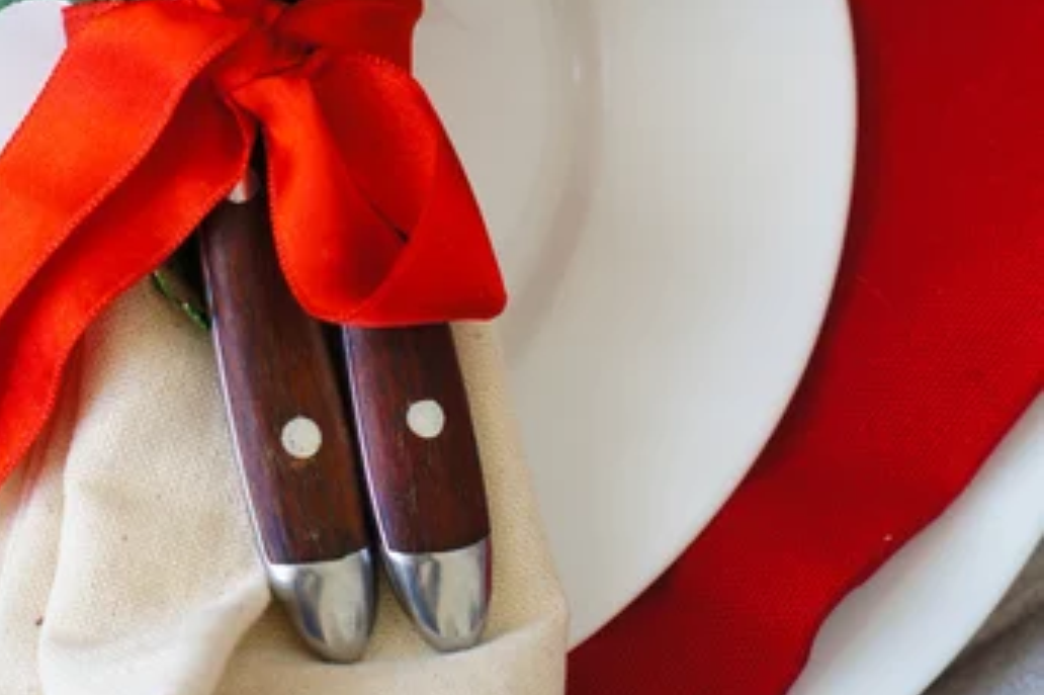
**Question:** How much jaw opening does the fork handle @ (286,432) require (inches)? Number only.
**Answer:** 0.7

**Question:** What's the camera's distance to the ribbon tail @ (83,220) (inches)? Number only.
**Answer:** 18.0

